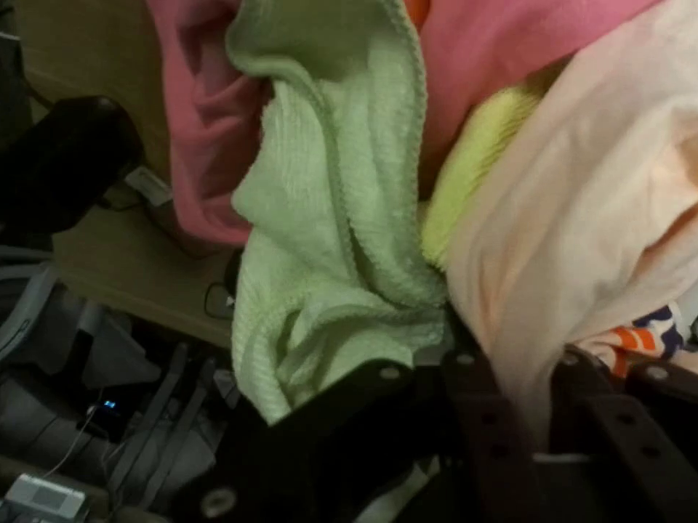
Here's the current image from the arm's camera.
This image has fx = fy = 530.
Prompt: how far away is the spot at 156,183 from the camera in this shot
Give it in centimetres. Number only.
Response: 84.6

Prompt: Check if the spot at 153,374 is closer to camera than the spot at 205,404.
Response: yep

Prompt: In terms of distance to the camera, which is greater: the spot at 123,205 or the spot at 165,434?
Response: spot at 165,434

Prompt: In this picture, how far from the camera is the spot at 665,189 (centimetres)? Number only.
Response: 13.3

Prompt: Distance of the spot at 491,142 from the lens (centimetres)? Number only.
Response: 16.1

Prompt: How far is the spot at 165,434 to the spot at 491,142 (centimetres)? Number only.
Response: 294.2

